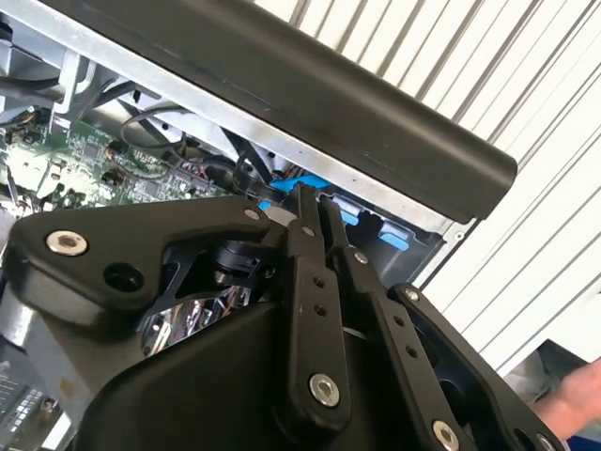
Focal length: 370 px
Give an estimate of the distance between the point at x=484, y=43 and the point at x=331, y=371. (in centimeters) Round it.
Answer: 31
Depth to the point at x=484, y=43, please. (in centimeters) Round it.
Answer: 29
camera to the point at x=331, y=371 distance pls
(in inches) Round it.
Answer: 3
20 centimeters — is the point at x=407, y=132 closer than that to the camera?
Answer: yes
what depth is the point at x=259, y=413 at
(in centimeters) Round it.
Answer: 6
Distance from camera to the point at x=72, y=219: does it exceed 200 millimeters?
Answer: no
